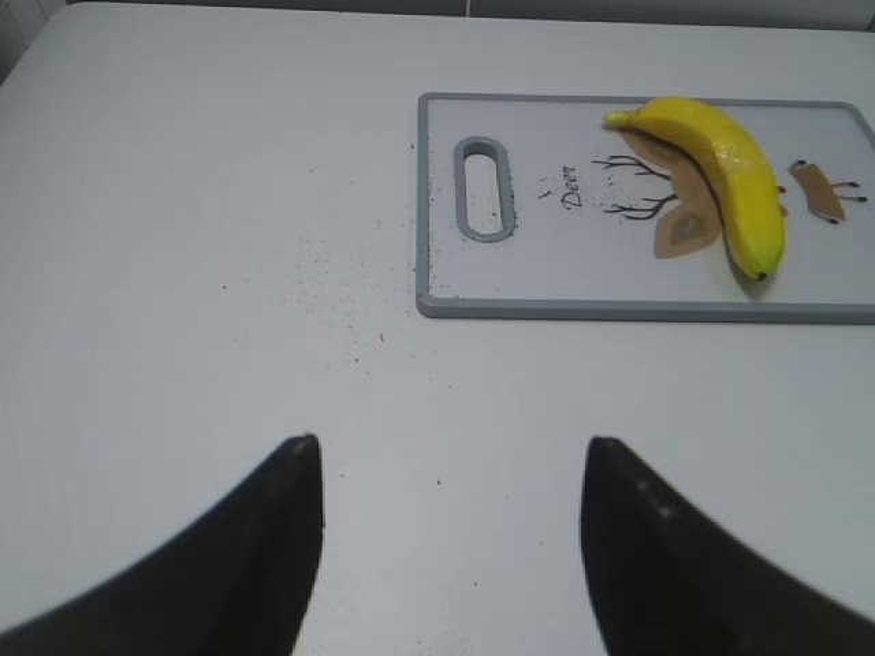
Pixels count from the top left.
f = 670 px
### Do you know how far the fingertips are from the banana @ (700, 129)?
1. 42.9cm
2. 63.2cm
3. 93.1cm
1. 42.9cm

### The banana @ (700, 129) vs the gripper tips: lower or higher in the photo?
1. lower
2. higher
2. higher

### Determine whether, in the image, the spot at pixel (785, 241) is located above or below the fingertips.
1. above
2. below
1. above

